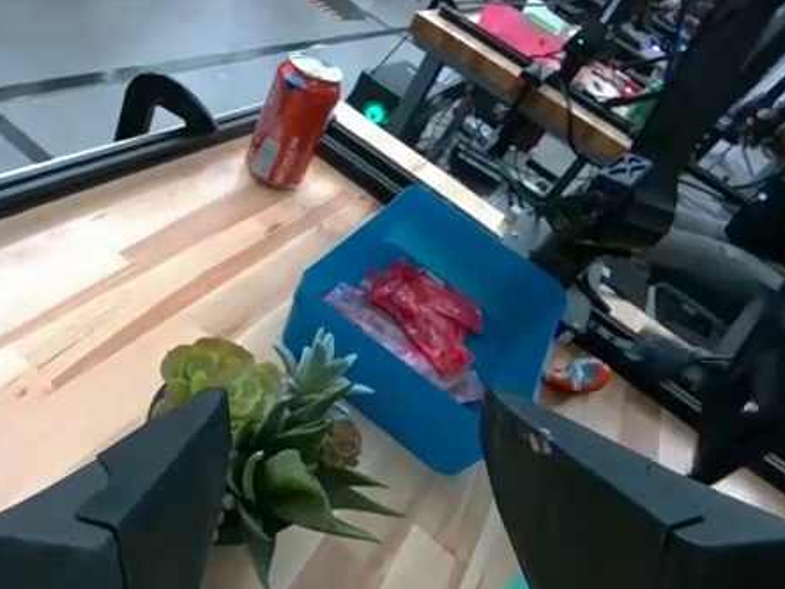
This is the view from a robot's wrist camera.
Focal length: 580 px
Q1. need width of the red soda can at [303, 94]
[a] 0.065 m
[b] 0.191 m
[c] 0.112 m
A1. [a] 0.065 m

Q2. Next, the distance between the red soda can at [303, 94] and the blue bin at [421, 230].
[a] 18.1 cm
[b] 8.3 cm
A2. [a] 18.1 cm

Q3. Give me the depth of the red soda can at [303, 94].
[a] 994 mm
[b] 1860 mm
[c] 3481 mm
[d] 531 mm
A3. [d] 531 mm

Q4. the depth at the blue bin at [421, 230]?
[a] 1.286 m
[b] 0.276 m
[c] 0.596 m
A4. [c] 0.596 m

